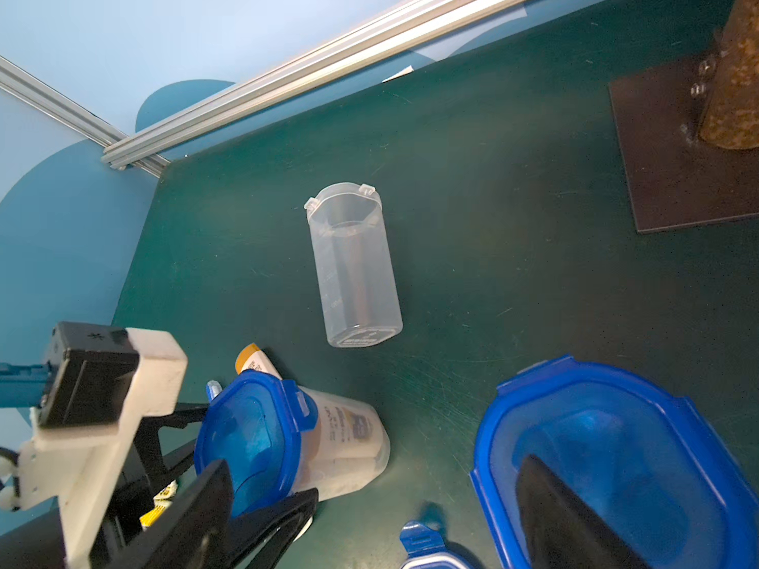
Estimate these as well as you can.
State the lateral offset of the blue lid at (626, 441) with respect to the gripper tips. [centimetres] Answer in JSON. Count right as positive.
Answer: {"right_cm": 9.8}
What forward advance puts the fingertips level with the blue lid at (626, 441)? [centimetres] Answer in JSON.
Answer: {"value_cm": 3.1}
